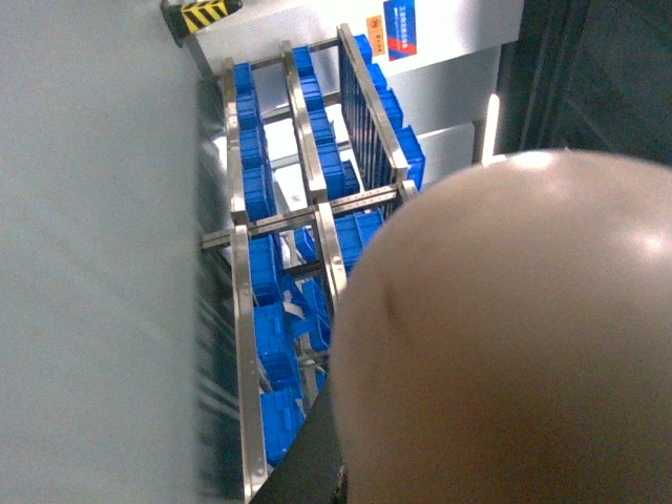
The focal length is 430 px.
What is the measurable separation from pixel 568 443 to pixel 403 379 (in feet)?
0.080

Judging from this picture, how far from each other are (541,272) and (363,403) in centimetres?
3.7

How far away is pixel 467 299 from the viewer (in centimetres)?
6.5

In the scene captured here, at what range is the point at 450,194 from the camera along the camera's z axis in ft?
0.254

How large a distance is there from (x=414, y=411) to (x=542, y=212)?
0.123ft

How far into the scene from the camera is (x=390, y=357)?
0.071m

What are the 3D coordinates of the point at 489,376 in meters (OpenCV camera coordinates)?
(0.021, 0.017, 0.061)

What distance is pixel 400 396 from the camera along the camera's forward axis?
0.069 m

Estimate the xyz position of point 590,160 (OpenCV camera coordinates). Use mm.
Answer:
(42, -18, 73)

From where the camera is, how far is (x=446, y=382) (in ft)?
0.209

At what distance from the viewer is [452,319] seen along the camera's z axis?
65mm

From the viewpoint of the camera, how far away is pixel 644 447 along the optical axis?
0.055 meters

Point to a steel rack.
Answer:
(315, 209)

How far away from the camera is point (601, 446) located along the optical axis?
0.056m

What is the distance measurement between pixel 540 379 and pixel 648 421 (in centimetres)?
1.4
